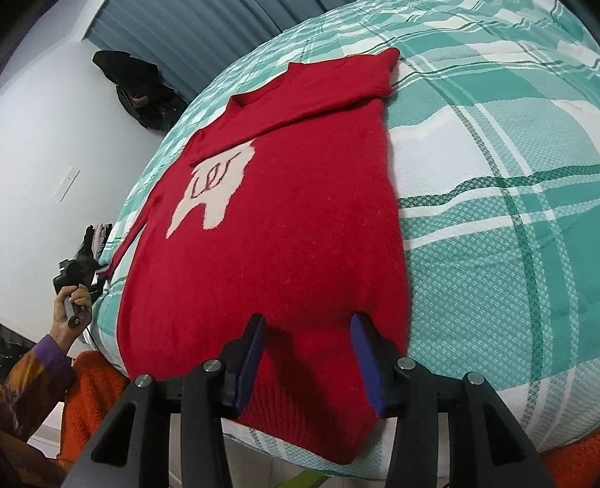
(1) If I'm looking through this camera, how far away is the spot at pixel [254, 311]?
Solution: 117 mm.
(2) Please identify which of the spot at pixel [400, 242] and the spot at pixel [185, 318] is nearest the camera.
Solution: The spot at pixel [400, 242].
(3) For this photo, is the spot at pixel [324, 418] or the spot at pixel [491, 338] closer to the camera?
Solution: The spot at pixel [491, 338].
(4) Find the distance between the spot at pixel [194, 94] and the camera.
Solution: 2098 mm.
